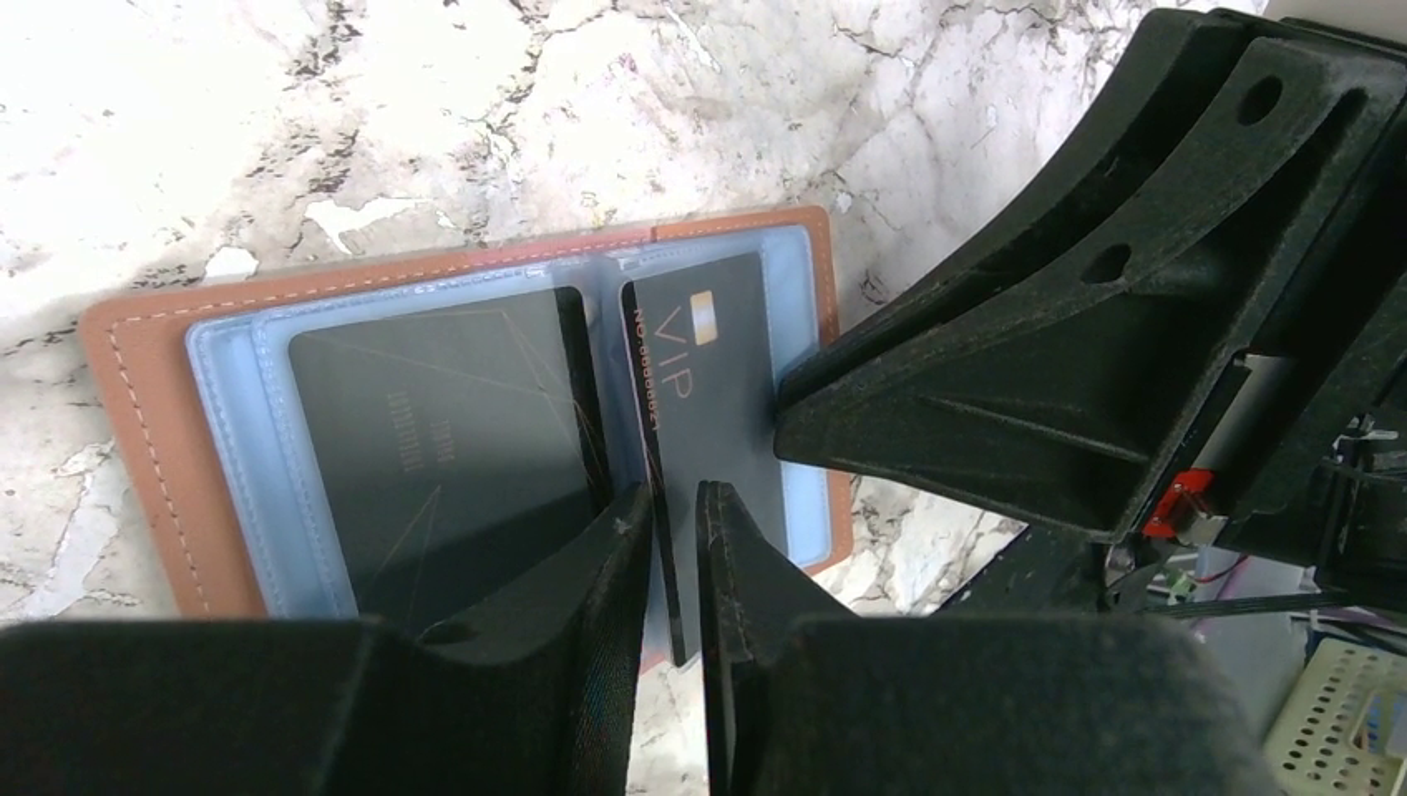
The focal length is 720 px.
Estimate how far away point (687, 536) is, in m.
0.17
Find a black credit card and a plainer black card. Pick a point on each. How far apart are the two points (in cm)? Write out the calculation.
Black credit card: at (696, 307), depth: about 16.3 cm
Plainer black card: at (447, 393), depth: about 13.2 cm
Offset in the image plane: about 4.9 cm
Depth offset = 16.3 - 13.2 = 3.1 cm
Distance = sqrt(offset in the image plane^2 + depth offset^2) = sqrt(4.9^2 + 3.1^2) = 5.8 cm
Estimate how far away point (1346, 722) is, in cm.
59.7
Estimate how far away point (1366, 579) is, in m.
0.30
